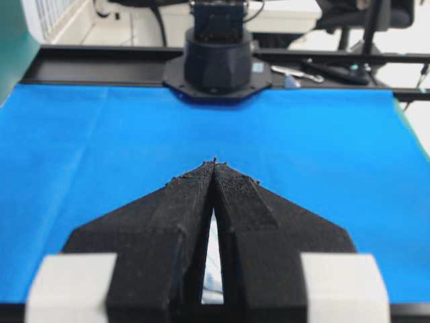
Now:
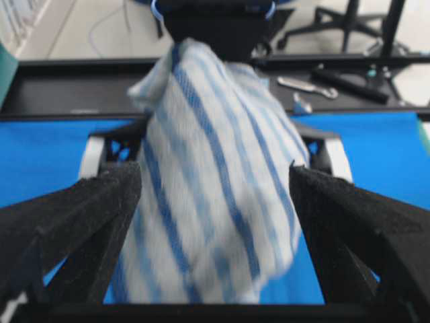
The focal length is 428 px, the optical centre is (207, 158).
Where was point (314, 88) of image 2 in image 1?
[302, 74]
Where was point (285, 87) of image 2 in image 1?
[278, 73]
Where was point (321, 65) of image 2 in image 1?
[310, 59]
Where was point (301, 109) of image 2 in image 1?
[291, 84]
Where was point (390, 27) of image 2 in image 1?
[370, 27]
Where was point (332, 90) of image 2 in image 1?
[318, 76]
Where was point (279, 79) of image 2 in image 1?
[272, 67]
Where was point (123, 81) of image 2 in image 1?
[136, 64]
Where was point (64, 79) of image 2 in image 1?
[81, 60]
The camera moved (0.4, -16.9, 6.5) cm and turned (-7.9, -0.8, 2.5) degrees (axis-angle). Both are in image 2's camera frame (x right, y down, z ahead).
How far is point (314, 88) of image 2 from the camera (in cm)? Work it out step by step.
Same point in image 1: (302, 74)
Lens distortion: small
Without the rotation = (302, 74) rotated by (7.9, 0.8, -2.5) degrees = (307, 6)
Shift in y = 6 - 88 = -82 px
Pixels from centre = 6 - 158 = -152 px
Depth = (focal length * move down - pixels from centre * move ahead) / shift = (428 * (-16.9) - (-152) * 6.5) / (-82) = (-7233.2 - (-988)) / (-82) = -6245.2 / (-82) = 76.2 cm
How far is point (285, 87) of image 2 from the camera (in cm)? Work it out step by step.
Same point in image 1: (278, 73)
Lens distortion: small
Without the rotation = (278, 73) rotated by (7.9, 0.8, -2.5) degrees = (282, 6)
Shift in y = 6 - 87 = -81 px
Pixels from centre = 6 - 158 = -152 px
Depth = (focal length * move down - pixels from centre * move ahead) / shift = (428 * (-16.9) - (-152) * 6.5) / (-81) = (-7233.2 - (-988)) / (-81) = -6245.2 / (-81) = 77.1 cm
